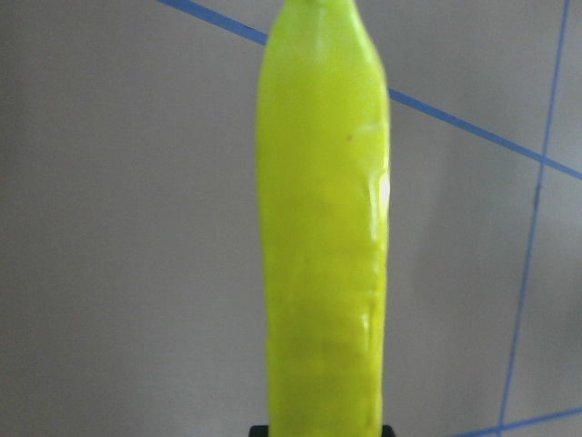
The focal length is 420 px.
| viewer distance to the spot at (145, 386) | 32.8cm. |
| depth at the spot at (51, 96) | 27.6cm. |
| d(the spot at (25, 72), the spot at (51, 96)) | 2.0cm. |
| the spot at (416, 93) depth | 43.4cm. |
